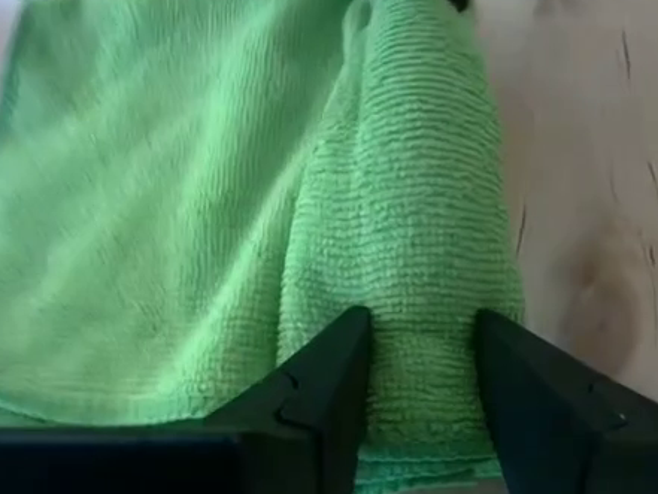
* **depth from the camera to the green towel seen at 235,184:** 14.2 centimetres.
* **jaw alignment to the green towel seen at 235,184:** Left: 5.5 centimetres / up: 2.5 centimetres.
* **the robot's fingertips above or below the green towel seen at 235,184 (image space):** Below.
